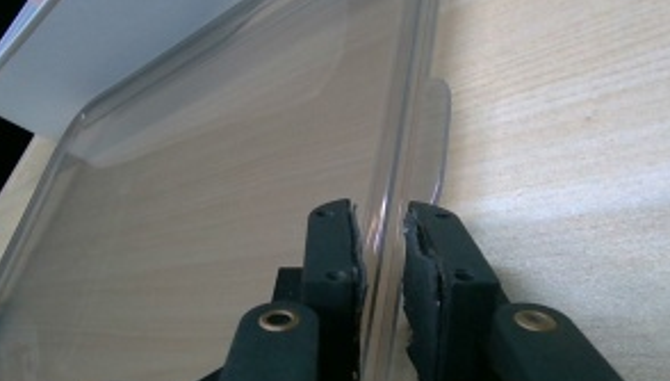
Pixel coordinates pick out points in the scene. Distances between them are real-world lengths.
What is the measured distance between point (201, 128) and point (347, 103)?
0.10m

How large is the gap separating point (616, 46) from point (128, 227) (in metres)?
0.21

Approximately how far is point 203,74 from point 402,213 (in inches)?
7.64

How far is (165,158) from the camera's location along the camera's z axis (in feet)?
0.80

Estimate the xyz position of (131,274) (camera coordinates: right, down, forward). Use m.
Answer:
(-0.085, 0.035, 0.205)

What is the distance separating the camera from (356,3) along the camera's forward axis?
0.19m

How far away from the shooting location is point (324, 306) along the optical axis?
74 mm

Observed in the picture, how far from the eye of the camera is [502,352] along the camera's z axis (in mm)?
61

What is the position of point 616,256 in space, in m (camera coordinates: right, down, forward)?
(0.051, 0.012, 0.088)

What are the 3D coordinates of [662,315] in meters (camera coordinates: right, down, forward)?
(0.053, 0.020, 0.079)

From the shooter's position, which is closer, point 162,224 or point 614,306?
point 614,306

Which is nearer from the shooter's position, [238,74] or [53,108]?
[238,74]

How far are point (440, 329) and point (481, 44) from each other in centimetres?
9.8

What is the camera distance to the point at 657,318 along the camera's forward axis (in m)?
0.08

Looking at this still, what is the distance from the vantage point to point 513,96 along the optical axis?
0.12m

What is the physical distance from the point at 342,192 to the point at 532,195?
48mm

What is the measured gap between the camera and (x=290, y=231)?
0.14 meters

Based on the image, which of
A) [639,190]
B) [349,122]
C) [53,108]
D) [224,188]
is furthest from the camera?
[53,108]

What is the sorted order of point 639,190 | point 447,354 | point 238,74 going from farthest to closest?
point 238,74, point 639,190, point 447,354

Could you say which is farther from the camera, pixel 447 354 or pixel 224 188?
pixel 224 188

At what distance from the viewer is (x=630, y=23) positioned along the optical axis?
113mm

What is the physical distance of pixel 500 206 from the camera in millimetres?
110

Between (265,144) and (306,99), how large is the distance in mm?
23
